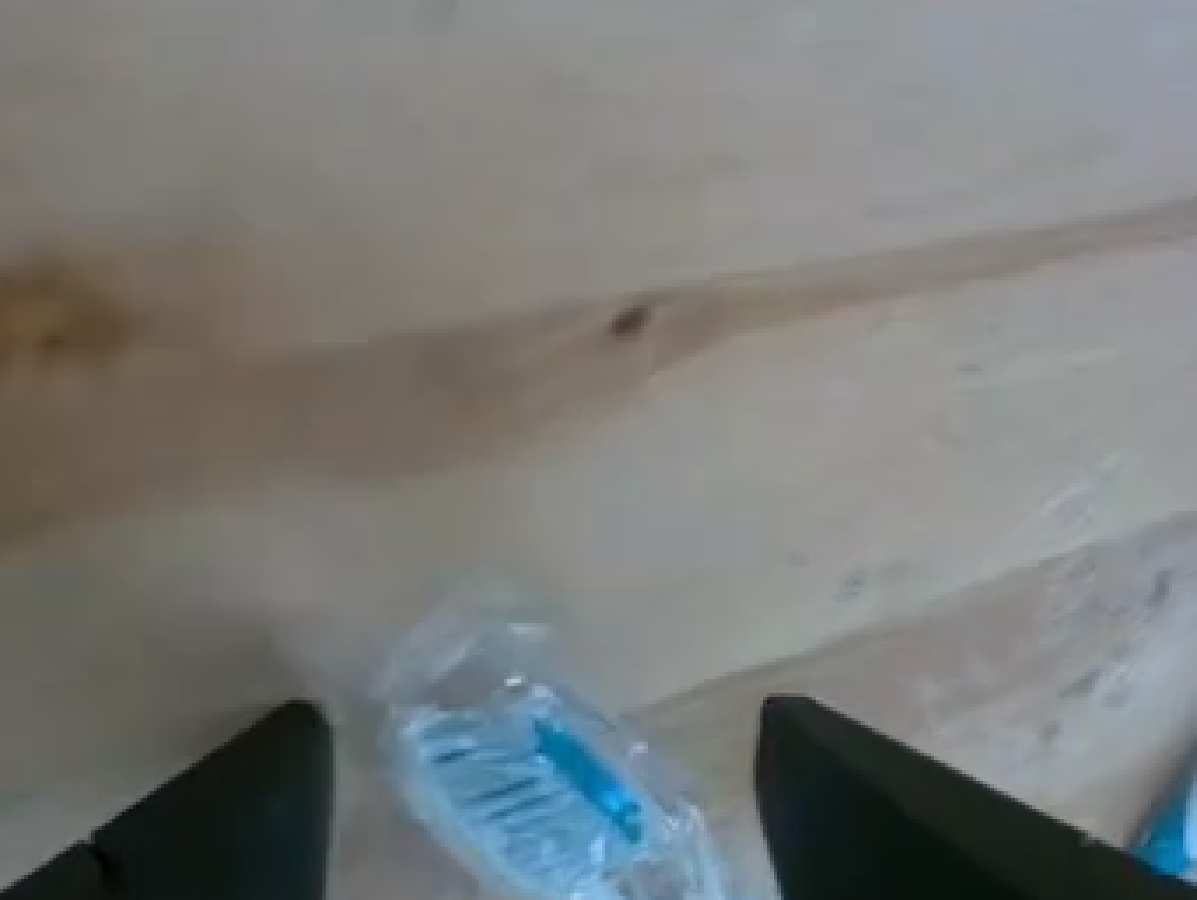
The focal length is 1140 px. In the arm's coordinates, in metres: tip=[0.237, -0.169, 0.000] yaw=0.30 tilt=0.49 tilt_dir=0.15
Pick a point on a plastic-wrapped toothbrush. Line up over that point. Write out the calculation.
Plastic-wrapped toothbrush: at (537, 793)
Where the gripper would land: (515, 713)
Offset right in the image ≈ 0.002 m
Offset up in the image ≈ -0.010 m
Image right, in the arm's axes = (cos(yaw), sin(yaw)) = (cos(0.30), sin(0.30)) = (0.955, 0.296)
Image up, in the arm's axes = (-sin(yaw), cos(yaw)) = (-0.296, 0.955)
Move = offset right × image right + offset up × image up = 0.002 × (0.955, 0.296) + (-0.010) × (-0.296, 0.955) = (0.005, -0.009) m
Goal = tip + move = (0.237, -0.169) + (0.005, -0.009) = (0.242, -0.178) m
Distance to move = √(0.005² + (-0.009)²) = 0.010 m
Lined up to begin with (within 0.02 m)? 0.010 < 0.02, so yes
